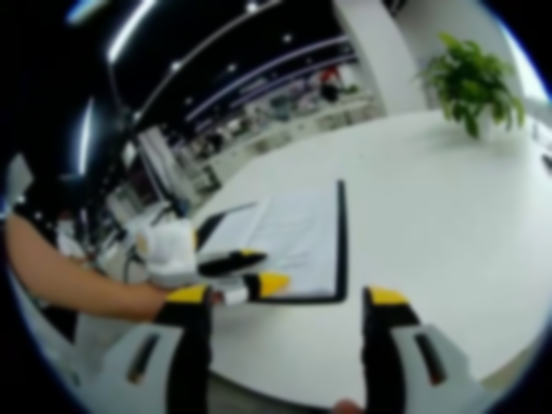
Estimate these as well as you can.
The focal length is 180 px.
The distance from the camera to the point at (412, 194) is 28.3 centimetres.
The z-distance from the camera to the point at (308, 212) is 37.6 centimetres.
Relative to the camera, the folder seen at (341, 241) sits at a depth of 27.7 centimetres.
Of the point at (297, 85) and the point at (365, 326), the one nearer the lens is the point at (365, 326).
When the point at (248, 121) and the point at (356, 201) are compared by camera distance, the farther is the point at (248, 121).
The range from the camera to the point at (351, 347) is 14.2 centimetres.
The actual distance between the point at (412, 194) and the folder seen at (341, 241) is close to 17.5 centimetres.
